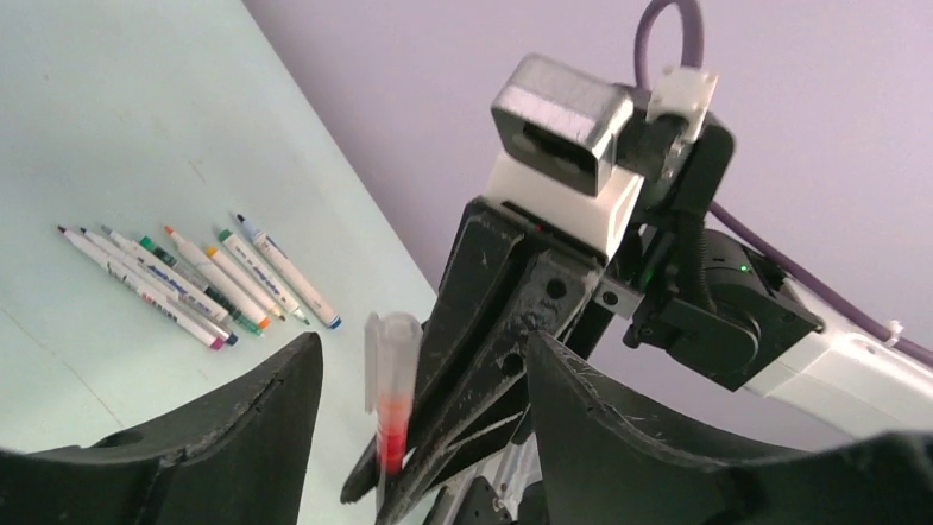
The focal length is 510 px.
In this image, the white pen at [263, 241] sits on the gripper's left.
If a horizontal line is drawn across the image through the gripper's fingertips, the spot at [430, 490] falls below it.
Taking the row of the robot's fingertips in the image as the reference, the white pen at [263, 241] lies above it.
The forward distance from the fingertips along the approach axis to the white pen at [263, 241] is 0.248 metres.
